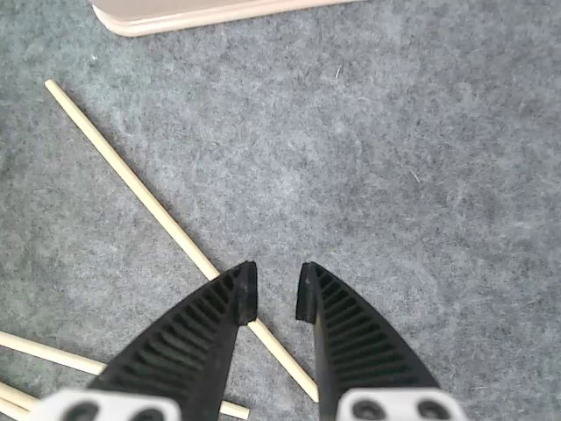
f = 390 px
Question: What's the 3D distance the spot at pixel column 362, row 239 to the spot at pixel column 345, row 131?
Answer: 5.0 cm

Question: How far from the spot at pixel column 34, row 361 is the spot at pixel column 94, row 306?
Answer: 4.1 cm

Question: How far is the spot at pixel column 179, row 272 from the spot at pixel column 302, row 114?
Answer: 9.3 cm

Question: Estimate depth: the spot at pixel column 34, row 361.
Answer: 19.0 cm

